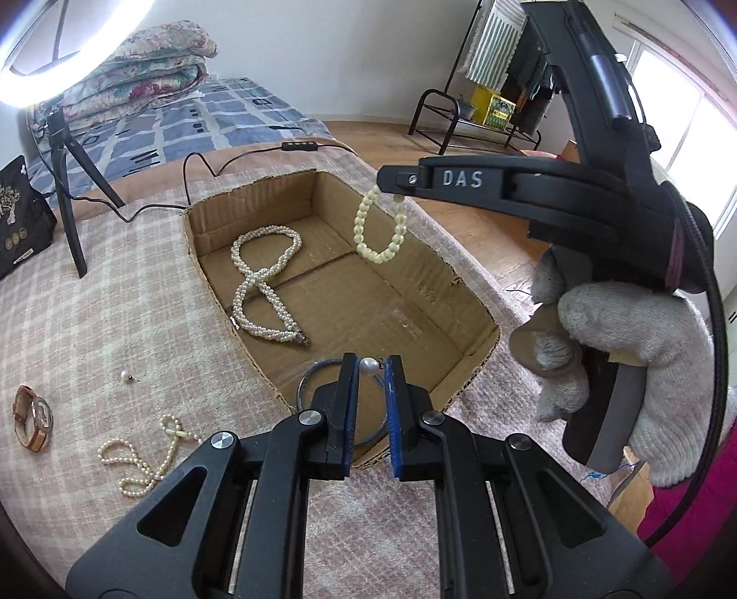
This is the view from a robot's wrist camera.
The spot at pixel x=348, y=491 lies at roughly 163 mm from the camera.
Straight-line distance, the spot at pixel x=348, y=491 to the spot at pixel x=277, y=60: 1705 mm.
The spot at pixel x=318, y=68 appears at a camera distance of 1236 mm.
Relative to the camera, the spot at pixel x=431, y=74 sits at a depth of 1605 mm.
